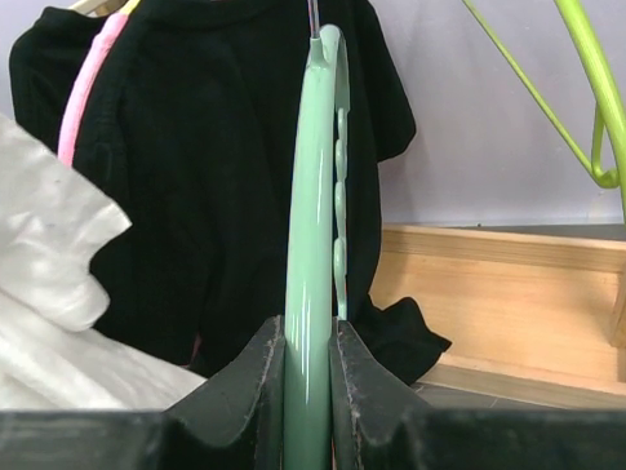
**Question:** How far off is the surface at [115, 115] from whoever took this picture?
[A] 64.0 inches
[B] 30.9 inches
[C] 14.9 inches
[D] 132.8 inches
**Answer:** [C] 14.9 inches

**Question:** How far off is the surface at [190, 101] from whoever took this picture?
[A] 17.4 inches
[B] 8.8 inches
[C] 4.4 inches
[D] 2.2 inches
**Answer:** [A] 17.4 inches

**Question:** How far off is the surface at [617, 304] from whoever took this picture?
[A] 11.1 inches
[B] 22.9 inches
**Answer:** [B] 22.9 inches

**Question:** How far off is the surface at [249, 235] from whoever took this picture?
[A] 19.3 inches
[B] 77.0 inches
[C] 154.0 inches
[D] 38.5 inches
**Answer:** [A] 19.3 inches

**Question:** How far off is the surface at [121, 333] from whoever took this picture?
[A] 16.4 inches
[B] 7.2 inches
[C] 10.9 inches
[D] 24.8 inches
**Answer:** [A] 16.4 inches

